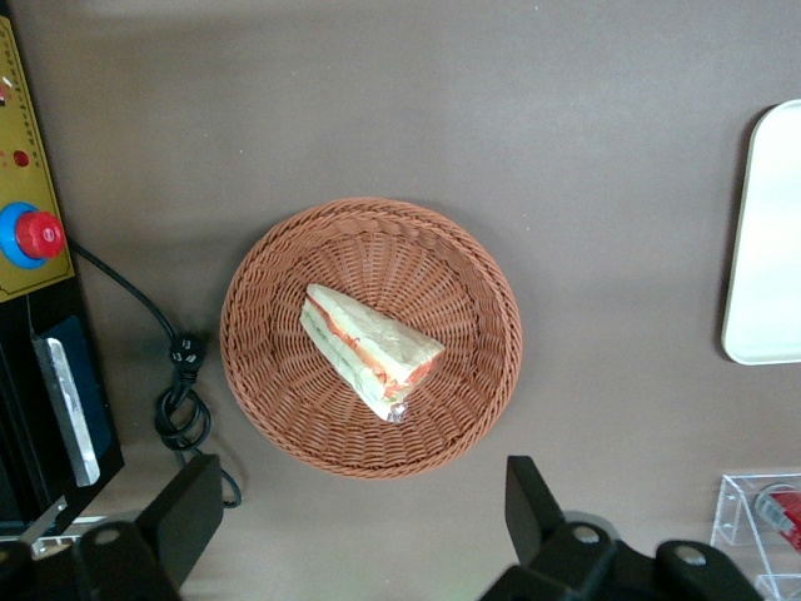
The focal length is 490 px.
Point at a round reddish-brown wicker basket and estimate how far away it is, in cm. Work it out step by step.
Position in the image: (269, 401)
Edges: (223, 356), (520, 319)
Apparent span = √((520 − 223)² + (356 − 319)²) = 299 px
Physical span ≈ 29.5 cm
Depth = focal length × physical span ÷ apparent span = 490 × 29.5 ÷ 299 = 48.3 cm
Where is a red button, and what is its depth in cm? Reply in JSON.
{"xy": [25, 232], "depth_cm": 41.4}
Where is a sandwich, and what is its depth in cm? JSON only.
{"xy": [369, 348], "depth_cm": 42.9}
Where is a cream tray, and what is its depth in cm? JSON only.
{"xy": [764, 252], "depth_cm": 49.5}
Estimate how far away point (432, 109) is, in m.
0.460
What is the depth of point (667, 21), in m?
0.436
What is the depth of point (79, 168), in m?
0.478
